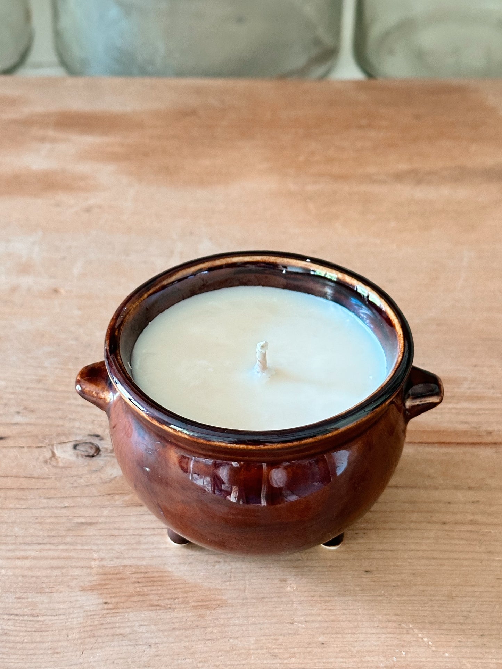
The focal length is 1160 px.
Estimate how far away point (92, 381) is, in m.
0.400
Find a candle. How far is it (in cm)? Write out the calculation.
Pixel: (257, 358)
Edge pixels: (133, 358), (384, 360)
Apparent span = sqrt((384 - 133)**2 + (360 - 358)**2) = 251 px
Physical span ~ 8.6 cm
Distance = focal length * physical span / apparent span = 1160 * 8.6 / 251 = 39.7 cm
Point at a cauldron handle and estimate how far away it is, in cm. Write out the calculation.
Pixel: (421, 392)
Edge pixels: (410, 419), (429, 372)
Apparent span = sqrt((429 - 410)**2 + (419 - 372)**2) = 51 px
Physical span ~ 1.8 cm
Distance = focal length * physical span / apparent span = 1160 * 1.8 / 51 = 40.9 cm
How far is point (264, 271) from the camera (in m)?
0.429
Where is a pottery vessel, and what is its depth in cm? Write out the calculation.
Pixel: (258, 463)
Edge pixels: (111, 425), (440, 399)
Apparent span = sqrt((440 - 111)**2 + (425 - 399)**2) = 330 px
Physical span ~ 10.6 cm
Distance = focal length * physical span / apparent span = 1160 * 10.6 / 330 = 37.3 cm
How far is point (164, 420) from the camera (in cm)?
35.2
